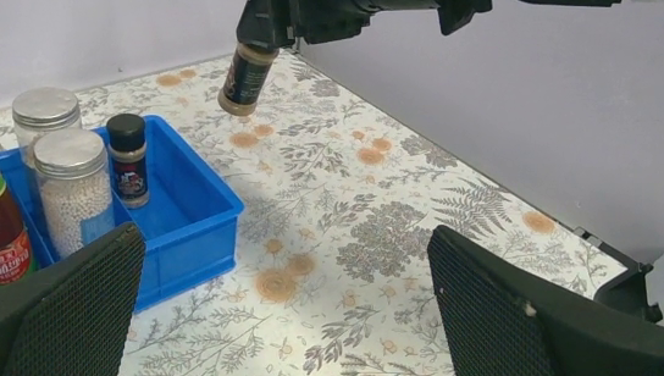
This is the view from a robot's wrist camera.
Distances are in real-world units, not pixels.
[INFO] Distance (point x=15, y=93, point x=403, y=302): 627 millimetres.
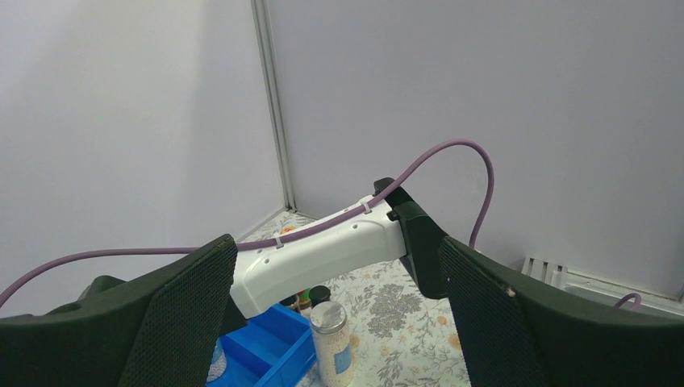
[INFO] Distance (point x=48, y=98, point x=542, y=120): 918 millimetres.
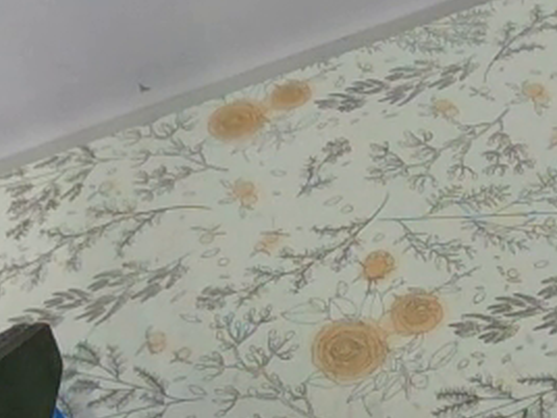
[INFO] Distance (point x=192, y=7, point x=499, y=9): 216 millimetres.
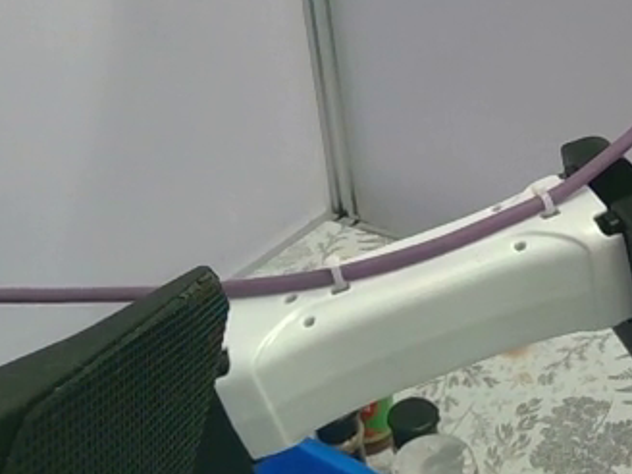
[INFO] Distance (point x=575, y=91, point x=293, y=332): 651 millimetres.
